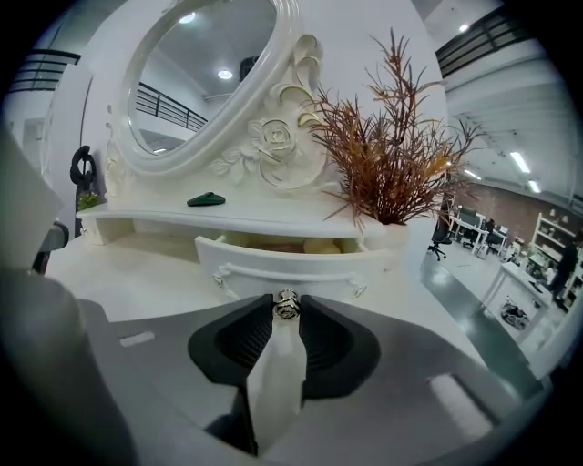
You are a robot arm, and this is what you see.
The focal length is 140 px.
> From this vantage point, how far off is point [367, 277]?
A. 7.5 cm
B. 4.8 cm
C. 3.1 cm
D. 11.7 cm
D
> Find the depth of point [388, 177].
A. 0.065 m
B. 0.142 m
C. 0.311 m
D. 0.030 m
B
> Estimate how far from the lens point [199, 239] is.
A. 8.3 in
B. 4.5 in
B
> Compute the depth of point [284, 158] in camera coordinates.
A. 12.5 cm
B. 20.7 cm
B
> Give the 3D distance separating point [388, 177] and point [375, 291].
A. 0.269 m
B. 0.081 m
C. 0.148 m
C
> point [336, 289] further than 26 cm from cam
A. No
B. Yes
A
